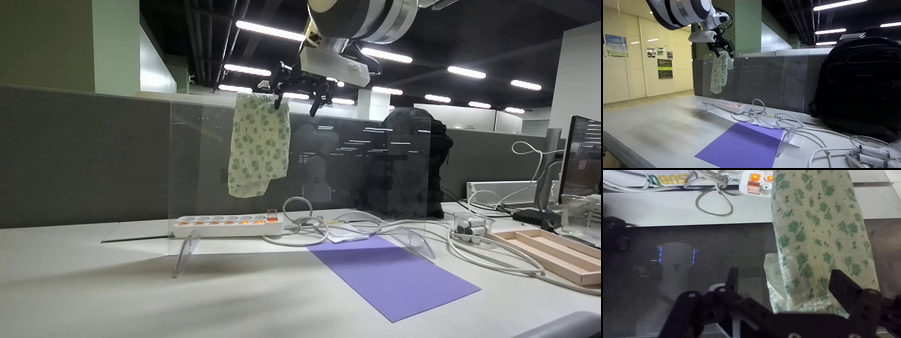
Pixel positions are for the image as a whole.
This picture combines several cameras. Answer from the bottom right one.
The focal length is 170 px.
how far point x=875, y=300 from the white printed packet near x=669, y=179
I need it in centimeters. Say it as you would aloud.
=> fifty centimetres
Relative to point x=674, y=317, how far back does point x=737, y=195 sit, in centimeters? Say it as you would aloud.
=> forty-four centimetres
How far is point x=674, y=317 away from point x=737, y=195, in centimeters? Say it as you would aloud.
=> forty-nine centimetres
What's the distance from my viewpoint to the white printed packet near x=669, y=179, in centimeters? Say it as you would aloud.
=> forty-five centimetres
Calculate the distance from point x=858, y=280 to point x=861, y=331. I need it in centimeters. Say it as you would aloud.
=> sixteen centimetres
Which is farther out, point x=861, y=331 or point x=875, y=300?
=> point x=875, y=300
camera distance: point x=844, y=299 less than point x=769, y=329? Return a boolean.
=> false
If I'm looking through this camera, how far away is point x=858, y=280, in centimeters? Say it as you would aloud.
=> twenty-one centimetres
